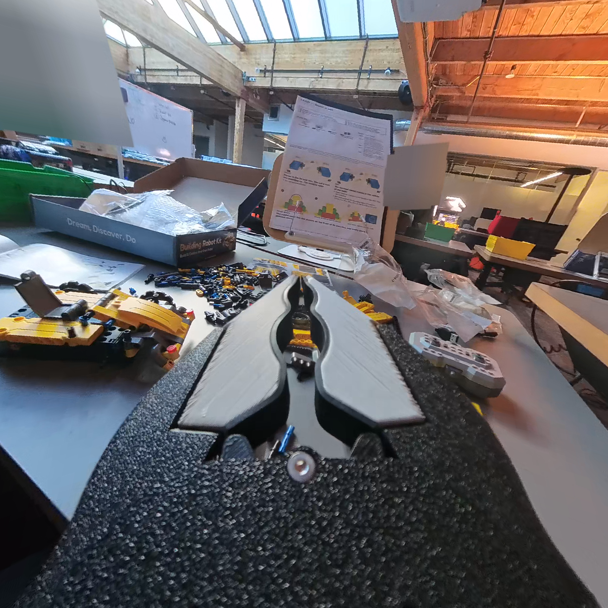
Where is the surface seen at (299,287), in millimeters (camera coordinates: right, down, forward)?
(-2, -8, 127)

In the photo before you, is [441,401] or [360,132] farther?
[360,132]

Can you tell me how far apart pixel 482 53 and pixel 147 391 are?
6.18 m

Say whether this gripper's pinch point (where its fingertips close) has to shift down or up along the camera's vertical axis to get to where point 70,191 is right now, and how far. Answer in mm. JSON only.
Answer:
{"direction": "up", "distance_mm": 248}

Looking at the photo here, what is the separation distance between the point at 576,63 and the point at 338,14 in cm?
405.5

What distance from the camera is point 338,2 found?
15.150ft

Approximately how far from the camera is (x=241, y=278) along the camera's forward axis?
0.46 m

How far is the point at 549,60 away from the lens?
3.69m

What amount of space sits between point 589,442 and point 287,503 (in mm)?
374

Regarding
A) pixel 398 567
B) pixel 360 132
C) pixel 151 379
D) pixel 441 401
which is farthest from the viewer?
pixel 360 132

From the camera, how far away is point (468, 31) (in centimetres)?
387.7

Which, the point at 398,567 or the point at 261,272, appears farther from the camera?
the point at 261,272

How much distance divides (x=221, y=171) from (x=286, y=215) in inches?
13.51

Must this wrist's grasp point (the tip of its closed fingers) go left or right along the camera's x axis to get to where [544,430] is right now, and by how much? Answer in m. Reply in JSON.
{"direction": "right", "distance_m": 0.247}

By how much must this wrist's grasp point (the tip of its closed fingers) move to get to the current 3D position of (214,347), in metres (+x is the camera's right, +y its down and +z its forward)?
(-0.030, 0.029, -0.066)

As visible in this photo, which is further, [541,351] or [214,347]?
[541,351]

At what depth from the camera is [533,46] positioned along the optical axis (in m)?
3.71

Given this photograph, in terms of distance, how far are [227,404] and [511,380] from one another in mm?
408

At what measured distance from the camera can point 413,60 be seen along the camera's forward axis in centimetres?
383.4

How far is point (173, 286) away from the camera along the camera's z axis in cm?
40.3

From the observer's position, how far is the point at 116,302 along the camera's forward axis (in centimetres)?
23.4

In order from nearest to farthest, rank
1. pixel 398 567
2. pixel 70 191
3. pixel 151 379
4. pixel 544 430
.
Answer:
pixel 398 567
pixel 151 379
pixel 544 430
pixel 70 191

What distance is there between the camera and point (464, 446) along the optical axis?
0.194 ft

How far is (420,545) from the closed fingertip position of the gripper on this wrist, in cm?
12.5

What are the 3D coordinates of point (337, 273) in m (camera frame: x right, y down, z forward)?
(0.086, -0.079, 0.661)

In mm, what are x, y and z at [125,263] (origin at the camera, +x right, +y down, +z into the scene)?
(-313, -71, 447)

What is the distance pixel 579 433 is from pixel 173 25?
7.33 metres
